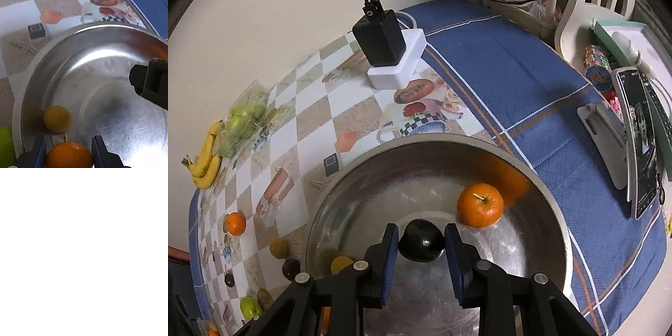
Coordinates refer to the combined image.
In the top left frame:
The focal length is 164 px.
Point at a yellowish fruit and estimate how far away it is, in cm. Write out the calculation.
Pixel: (57, 119)
Endpoints: (57, 105), (57, 134)
Apparent size = 134 - 105 = 29 px
Actual size ≈ 2.7 cm
Distance from the camera = focal length * actual size / apparent size = 164 * 2.7 / 29 = 15.3 cm
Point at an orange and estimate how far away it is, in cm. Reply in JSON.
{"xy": [68, 165], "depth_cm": 9.8}
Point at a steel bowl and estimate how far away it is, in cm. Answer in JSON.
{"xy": [117, 48], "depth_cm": 19.4}
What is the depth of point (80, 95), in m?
0.176
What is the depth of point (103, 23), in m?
0.175
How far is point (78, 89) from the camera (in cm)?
17.7
